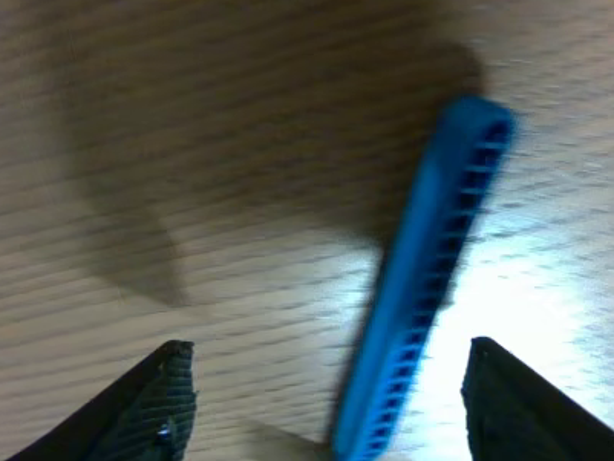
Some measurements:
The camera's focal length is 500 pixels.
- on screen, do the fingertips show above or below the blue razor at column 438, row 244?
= below
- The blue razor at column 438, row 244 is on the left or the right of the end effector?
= right
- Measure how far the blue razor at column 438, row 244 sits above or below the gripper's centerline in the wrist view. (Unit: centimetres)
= 2.5 up
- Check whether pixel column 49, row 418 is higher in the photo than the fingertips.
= no
